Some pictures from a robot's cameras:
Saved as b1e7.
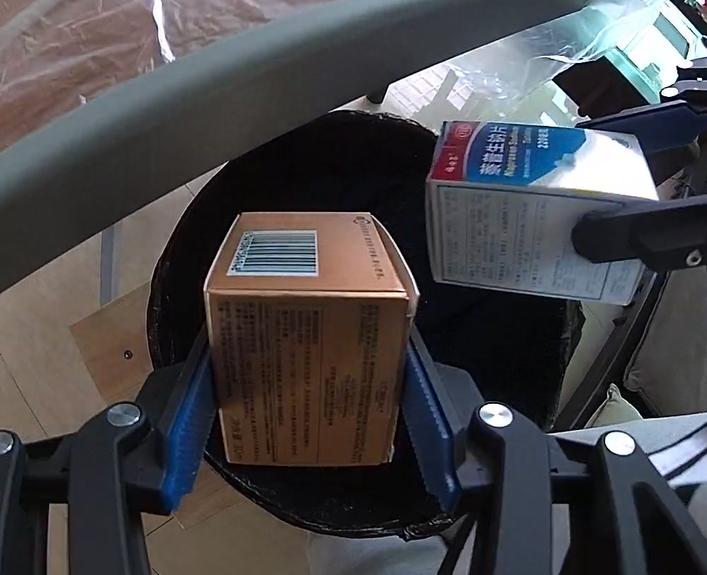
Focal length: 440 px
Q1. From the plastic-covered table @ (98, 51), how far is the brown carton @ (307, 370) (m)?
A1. The distance is about 0.112 meters.

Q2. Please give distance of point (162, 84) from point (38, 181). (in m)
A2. Straight line: 0.033 meters.

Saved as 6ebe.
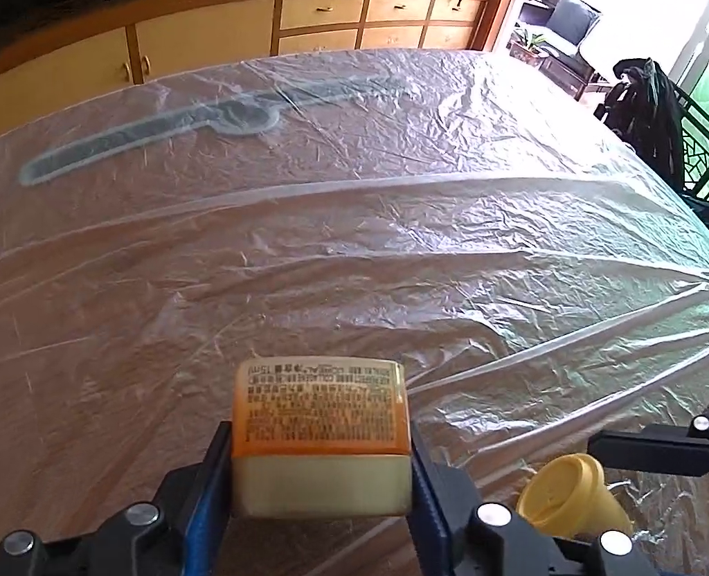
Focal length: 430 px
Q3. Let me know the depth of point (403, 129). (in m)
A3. 0.254 meters from the camera.

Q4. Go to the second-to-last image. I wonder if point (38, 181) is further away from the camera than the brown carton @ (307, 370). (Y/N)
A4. N

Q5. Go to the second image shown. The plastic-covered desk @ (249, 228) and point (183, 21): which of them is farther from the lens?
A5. Point (183, 21) is more distant.

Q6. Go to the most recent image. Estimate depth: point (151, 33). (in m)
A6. Its depth is about 1.140 meters.

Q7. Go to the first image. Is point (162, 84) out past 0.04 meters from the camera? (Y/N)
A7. Y

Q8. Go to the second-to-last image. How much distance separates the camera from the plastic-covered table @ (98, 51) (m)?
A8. Looks like 0.101 meters.

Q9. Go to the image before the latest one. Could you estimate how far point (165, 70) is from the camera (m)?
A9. Around 0.077 meters.

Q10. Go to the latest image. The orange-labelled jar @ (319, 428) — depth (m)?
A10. 0.085 meters or so.

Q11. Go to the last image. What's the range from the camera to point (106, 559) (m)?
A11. The depth is 0.053 meters.

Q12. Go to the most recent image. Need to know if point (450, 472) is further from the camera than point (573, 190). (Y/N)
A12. N

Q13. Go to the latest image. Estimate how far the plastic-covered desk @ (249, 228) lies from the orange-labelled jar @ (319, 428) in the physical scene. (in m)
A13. 0.117 meters

